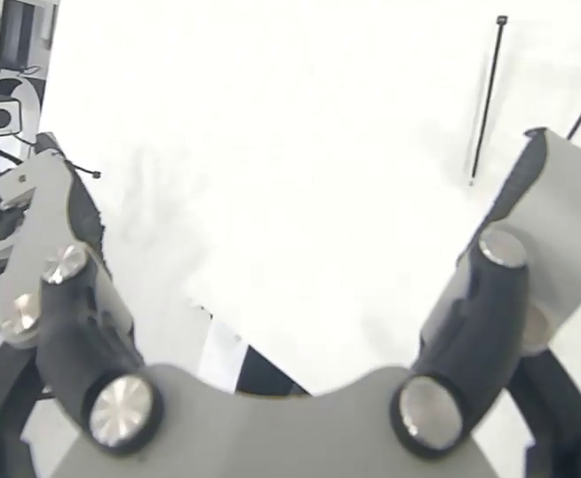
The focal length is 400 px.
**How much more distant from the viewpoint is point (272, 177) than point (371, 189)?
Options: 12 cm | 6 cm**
6 cm

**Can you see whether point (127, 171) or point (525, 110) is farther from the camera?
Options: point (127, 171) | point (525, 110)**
point (127, 171)

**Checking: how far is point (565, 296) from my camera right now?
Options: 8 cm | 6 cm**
8 cm

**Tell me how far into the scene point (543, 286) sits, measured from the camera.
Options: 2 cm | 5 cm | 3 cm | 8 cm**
8 cm

